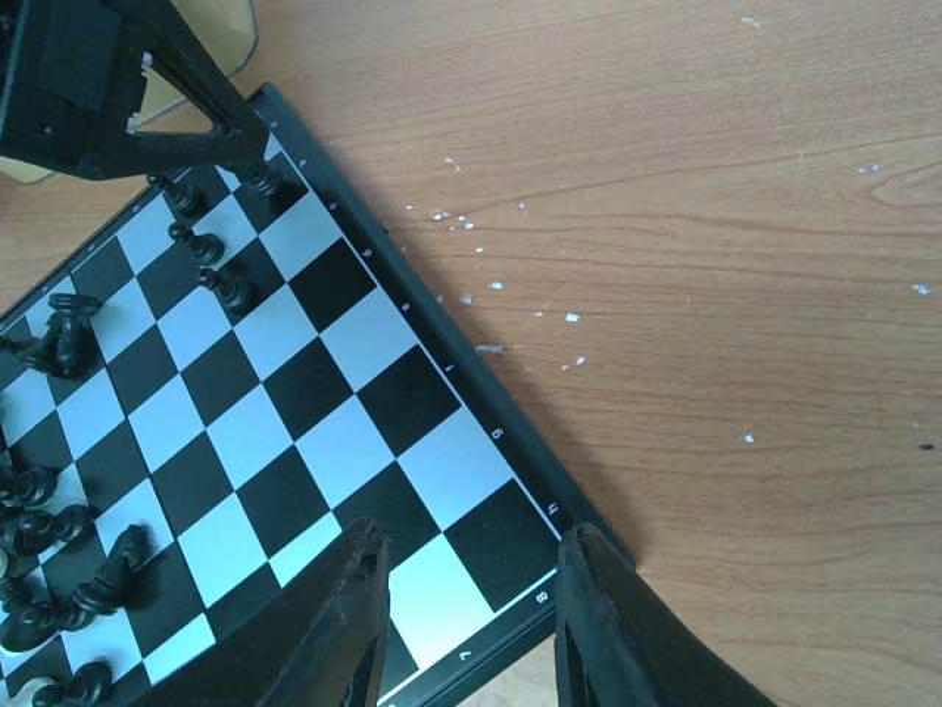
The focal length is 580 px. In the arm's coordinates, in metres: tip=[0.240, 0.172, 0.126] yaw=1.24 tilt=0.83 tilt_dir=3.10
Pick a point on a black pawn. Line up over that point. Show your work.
Black pawn: at (208, 249)
Spot straight below the gripper: (581, 539)
Gap right in the image ≈ -0.155 m
Gap up in the image ≈ 0.124 m
Image right, in the arm's axes = (cos(yaw), sin(yaw)) = (cos(1.24), sin(1.24)) = (0.325, 0.946)
Image up, in the arm's axes = (-sin(yaw), cos(yaw)) = (-0.946, 0.325)
Move = gap right * image right + gap up * image up = -0.155 * (0.325, 0.946) + 0.124 * (-0.946, 0.325) = (-0.168, -0.106) m
Target = tip + move = (0.240, 0.172) + (-0.168, -0.106) = (0.072, 0.066) m
Length of the move = sqrt((-0.168)^2 + (-0.106)^2) = 0.199 m
Lined up already (within 0.02 m)? 0.199 >= 0.02, so no
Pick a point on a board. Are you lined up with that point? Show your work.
Board: at (246, 433)
Spot straight below the gripper: (581, 539)
Gap right in the image ≈ -0.129 m
Gap up in the image ≈ 0.041 m
Image right, in the arm's axes = (cos(yaw), sin(yaw)) = (cos(1.24), sin(1.24)) = (0.325, 0.946)
Image up, in the arm's axes = (-sin(yaw), cos(yaw)) = (-0.946, 0.325)
Move = gap right * image right + gap up * image up = -0.129 * (0.325, 0.946) + 0.041 * (-0.946, 0.325) = (-0.081, -0.109) m
Target = tip + move = (0.240, 0.172) + (-0.081, -0.109) = (0.159, 0.063) m
Length of the move = sqrt((-0.081)^2 + (-0.109)^2) = 0.136 m
Lined up (within 0.02 m)? 0.136 >= 0.02, so no
